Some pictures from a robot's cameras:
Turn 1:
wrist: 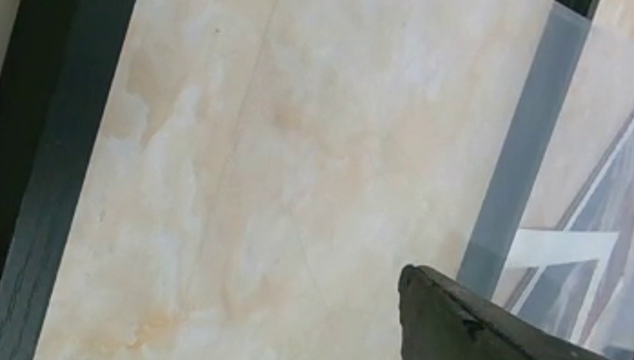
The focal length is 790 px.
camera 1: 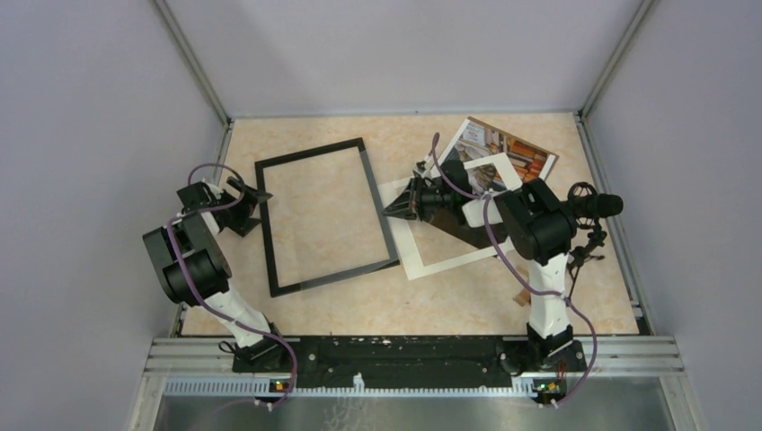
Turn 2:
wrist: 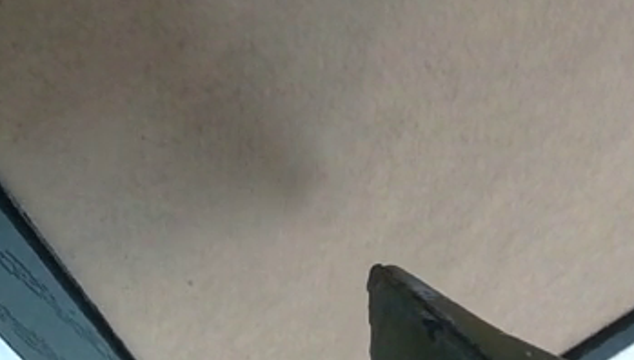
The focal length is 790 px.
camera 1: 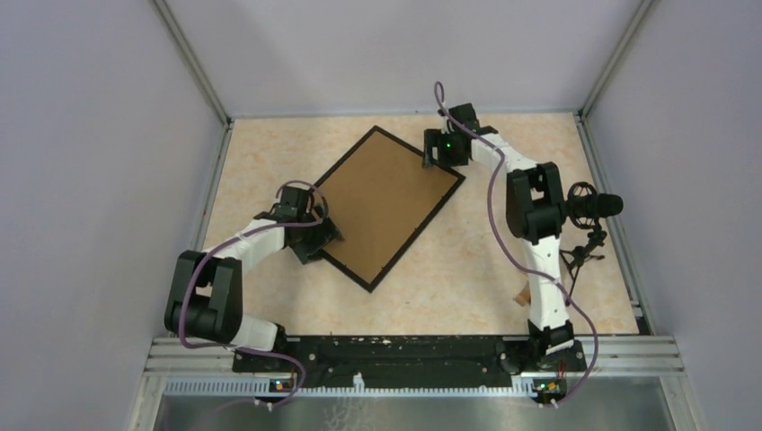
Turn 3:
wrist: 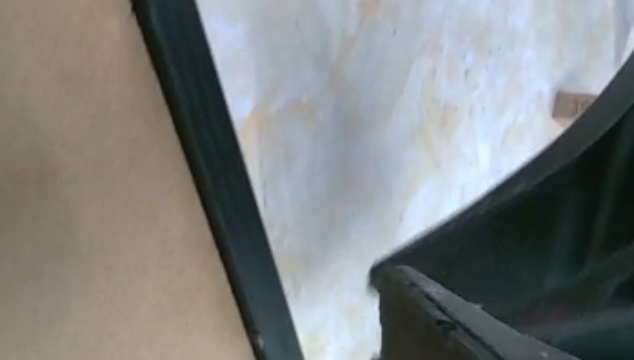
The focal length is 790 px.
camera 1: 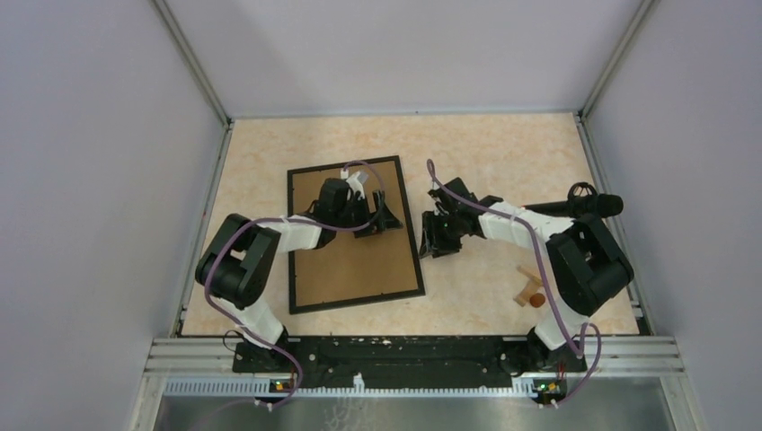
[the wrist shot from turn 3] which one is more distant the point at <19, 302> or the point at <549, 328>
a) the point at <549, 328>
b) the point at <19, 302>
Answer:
a)
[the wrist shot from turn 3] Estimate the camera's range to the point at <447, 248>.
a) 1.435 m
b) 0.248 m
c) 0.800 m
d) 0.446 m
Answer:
b)
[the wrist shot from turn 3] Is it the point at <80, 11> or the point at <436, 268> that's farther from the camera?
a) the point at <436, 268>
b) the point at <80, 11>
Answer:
a)
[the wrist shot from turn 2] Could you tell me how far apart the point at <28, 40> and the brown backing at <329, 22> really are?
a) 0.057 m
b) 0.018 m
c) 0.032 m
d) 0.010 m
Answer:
a)
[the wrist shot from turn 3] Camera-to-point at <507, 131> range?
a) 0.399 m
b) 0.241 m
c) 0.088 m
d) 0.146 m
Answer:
a)
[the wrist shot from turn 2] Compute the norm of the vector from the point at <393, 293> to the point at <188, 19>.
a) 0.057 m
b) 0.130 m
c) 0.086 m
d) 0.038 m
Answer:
a)
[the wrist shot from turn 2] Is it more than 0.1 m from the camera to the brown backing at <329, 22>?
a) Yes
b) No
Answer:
a)
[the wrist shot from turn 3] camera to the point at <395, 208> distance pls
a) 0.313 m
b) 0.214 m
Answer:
a)
